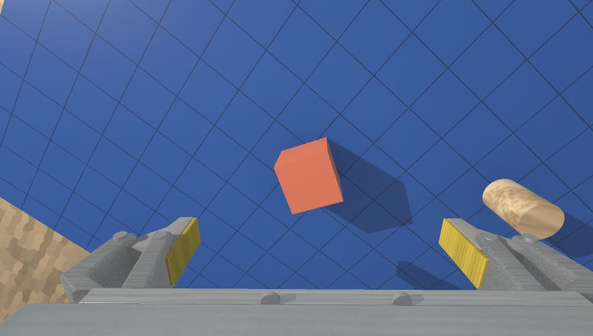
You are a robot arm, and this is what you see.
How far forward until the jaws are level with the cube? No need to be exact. approx. 0.04 metres
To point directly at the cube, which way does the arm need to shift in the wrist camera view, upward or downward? up
